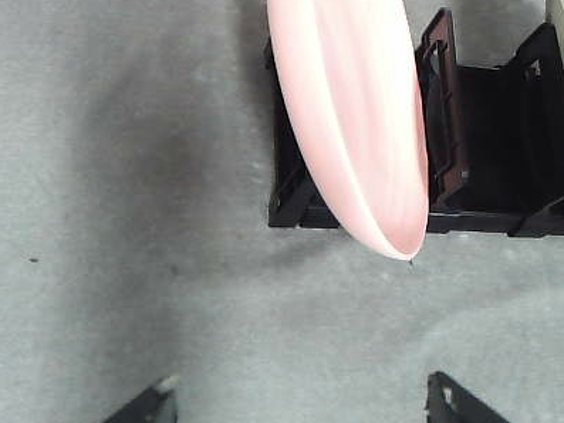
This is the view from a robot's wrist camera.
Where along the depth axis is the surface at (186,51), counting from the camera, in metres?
about 0.411 metres
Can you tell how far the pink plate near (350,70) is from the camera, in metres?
about 0.334 metres
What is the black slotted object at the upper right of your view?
A dish rack
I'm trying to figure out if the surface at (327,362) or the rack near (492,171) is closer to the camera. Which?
the surface at (327,362)
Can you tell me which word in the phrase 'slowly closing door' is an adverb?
Slowly
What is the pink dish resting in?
The black rack
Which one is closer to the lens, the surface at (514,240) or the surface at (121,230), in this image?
the surface at (121,230)
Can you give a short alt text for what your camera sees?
Pink plate in a black rack on a grey surface
